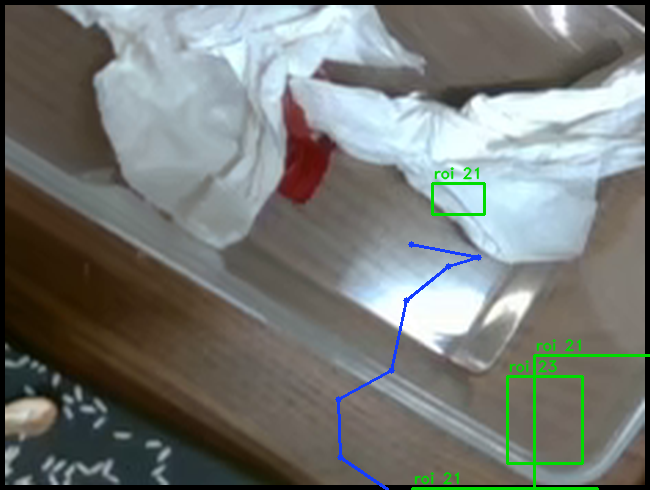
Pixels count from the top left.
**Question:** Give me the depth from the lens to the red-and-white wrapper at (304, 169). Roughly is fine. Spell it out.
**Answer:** Thirty-two centimetres.

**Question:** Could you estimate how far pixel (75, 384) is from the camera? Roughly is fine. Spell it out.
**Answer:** Thirty-four centimetres.

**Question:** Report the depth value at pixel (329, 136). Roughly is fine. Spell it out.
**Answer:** Thirty-two centimetres.

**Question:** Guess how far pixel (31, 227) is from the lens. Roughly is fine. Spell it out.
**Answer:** Thirty-five centimetres.

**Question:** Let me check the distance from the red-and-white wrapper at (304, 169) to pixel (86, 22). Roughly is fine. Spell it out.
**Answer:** Nine centimetres.

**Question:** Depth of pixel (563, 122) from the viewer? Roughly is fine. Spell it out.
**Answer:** Thirty-two centimetres.

